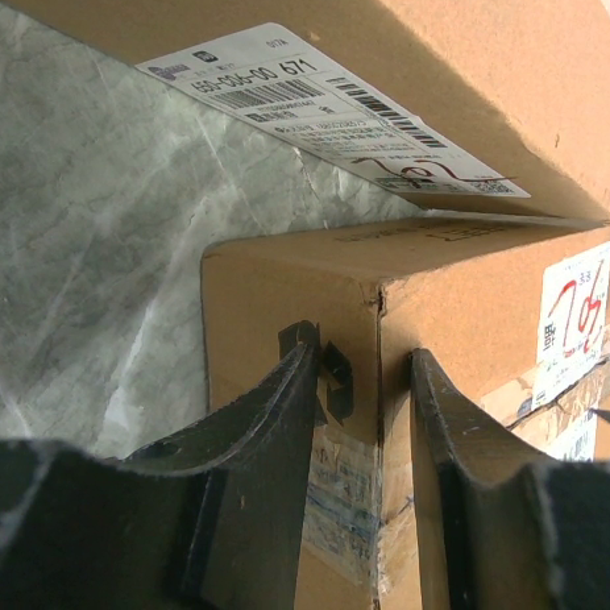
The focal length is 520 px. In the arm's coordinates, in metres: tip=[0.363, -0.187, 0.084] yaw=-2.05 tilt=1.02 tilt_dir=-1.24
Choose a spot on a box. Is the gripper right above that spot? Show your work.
Box: at (471, 95)
Where the gripper would land: (219, 313)
Error right in the picture ≈ 0.011 m
Error up in the picture ≈ 0.071 m
Picture right, in the arm's axes = (cos(yaw), sin(yaw)) = (cos(-2.05), sin(-2.05)) = (-0.461, -0.887)
Picture up, in the arm's axes = (-sin(yaw), cos(yaw)) = (0.887, -0.461)
Move = error right · picture right + error up · picture up = 0.011 · (-0.461, -0.887) + 0.071 · (0.887, -0.461) = (0.058, -0.042) m
Target = tip + move = (0.363, -0.187) + (0.058, -0.042) = (0.421, -0.229) m
Distance to move = √(0.058² + (-0.042)²) = 0.072 m
Lined up (within 0.02 m)? 0.072 ≥ 0.02, so no
